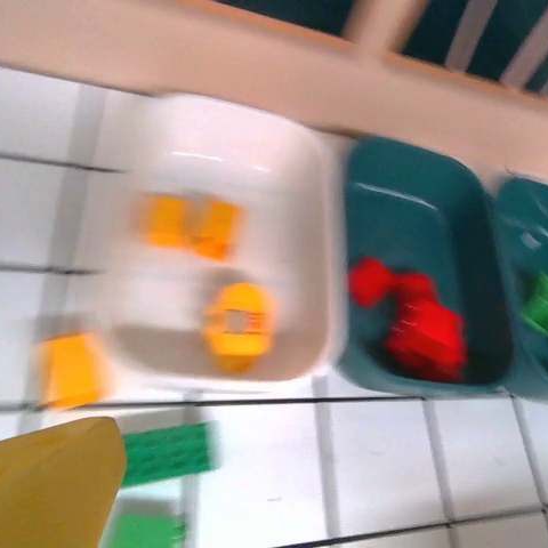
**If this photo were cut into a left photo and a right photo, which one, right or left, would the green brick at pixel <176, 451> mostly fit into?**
Left.

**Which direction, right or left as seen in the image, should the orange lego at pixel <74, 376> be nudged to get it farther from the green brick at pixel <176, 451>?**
Left.

